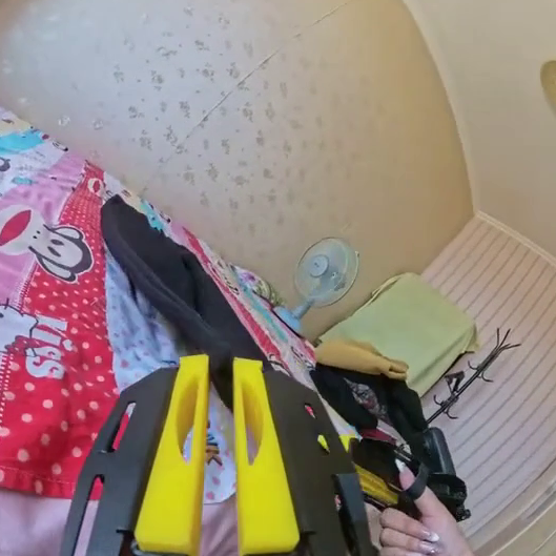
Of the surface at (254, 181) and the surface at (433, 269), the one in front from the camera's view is the surface at (254, 181).
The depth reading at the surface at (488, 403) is 7.1 feet.
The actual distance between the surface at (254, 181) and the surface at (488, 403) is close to 8.5 feet.
